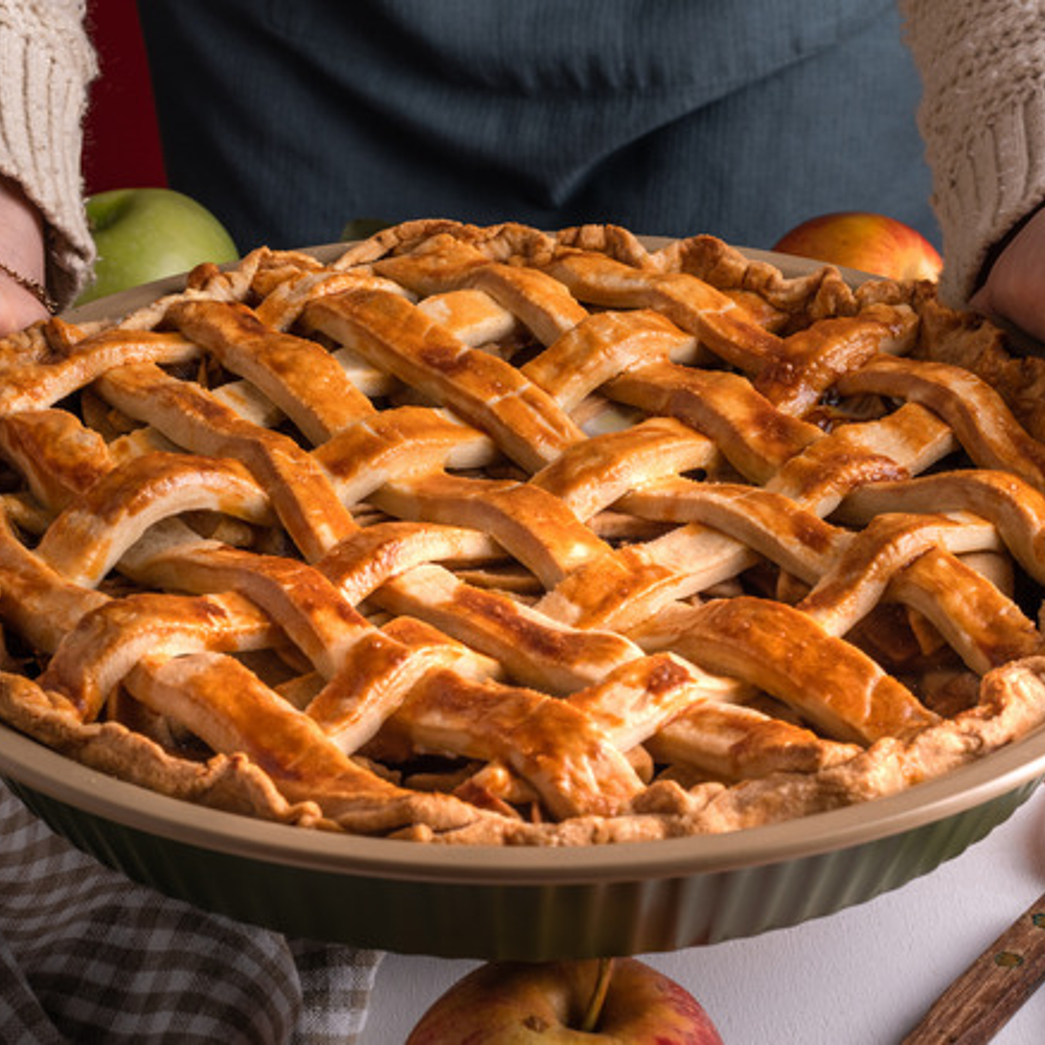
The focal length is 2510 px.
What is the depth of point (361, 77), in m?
0.904
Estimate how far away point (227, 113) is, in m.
0.946
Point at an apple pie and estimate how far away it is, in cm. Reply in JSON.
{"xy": [521, 535], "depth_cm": 56.3}
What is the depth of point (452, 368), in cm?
62.4
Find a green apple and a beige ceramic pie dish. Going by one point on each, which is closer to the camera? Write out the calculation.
Green apple: pixel (151, 237), depth ≈ 81.4 cm
Beige ceramic pie dish: pixel (521, 879), depth ≈ 46.3 cm
Depths: 46.3 < 81.4
Answer: beige ceramic pie dish
